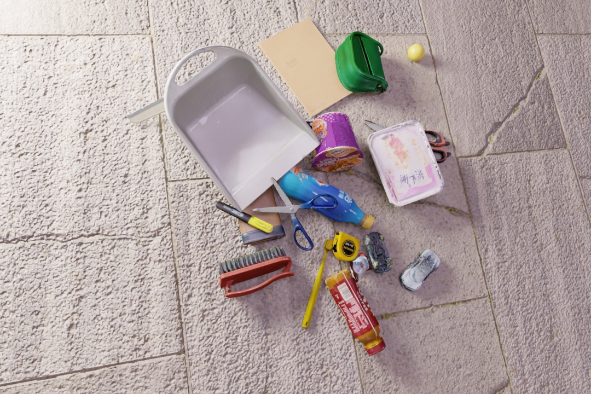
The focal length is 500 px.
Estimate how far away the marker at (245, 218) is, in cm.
99.4
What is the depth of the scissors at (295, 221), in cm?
101.1
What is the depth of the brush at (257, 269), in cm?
98.1
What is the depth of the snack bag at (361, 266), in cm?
103.1
